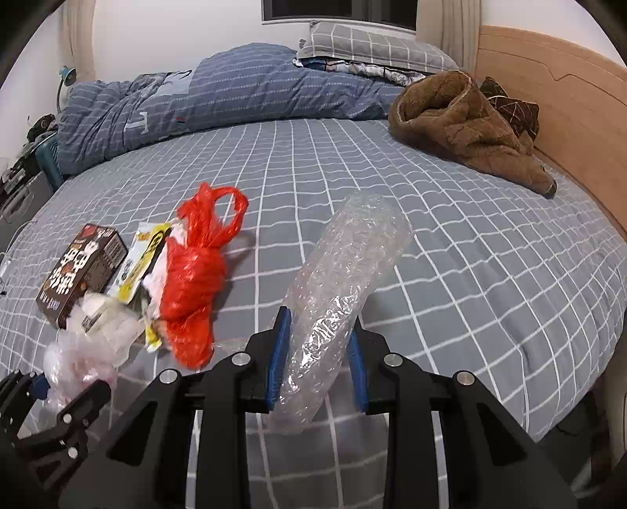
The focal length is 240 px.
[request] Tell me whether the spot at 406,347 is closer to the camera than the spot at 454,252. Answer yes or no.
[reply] yes
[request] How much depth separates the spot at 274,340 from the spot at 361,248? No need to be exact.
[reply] 4 centimetres
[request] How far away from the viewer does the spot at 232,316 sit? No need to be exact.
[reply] 20 centimetres
